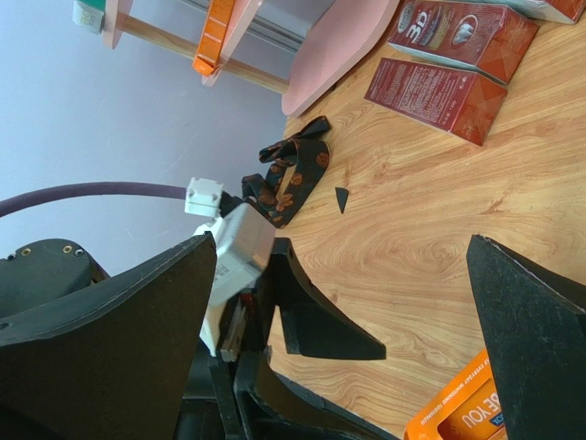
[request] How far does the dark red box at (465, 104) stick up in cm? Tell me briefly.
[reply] It's 4.2 centimeters tall.
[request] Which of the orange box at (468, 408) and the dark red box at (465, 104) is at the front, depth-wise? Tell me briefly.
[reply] The orange box is in front.
